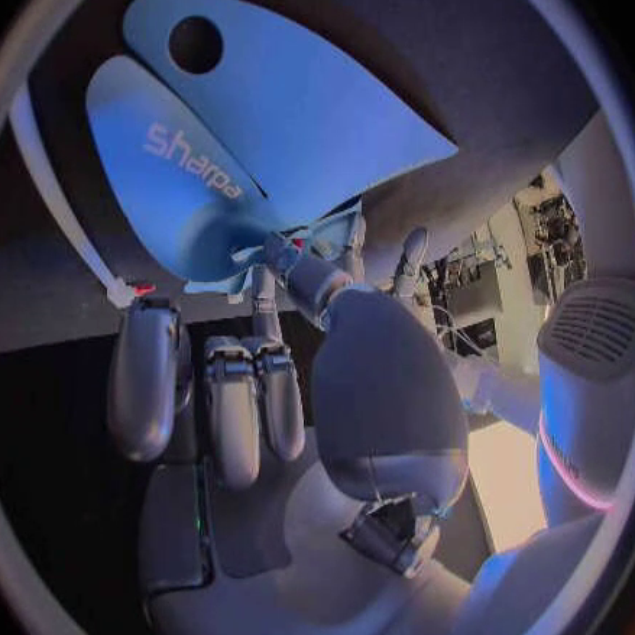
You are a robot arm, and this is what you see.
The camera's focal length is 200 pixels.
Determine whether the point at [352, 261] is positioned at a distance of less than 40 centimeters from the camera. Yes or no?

yes

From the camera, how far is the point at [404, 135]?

~8.7 centimeters

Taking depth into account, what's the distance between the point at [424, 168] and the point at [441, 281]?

~85.0 centimeters

